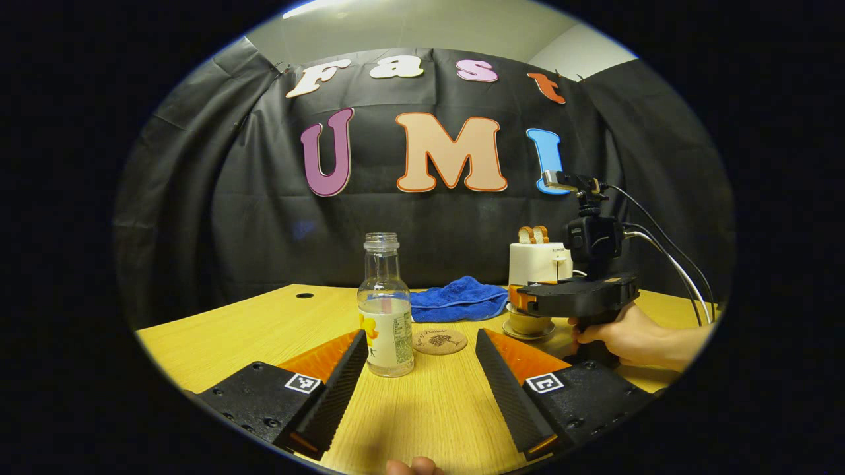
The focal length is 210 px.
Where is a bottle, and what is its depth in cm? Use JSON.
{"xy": [383, 291], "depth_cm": 21.6}
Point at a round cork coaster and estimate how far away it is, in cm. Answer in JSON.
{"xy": [436, 340], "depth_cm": 31.7}
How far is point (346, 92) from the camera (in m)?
0.608
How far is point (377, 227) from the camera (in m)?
0.652
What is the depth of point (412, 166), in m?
0.620
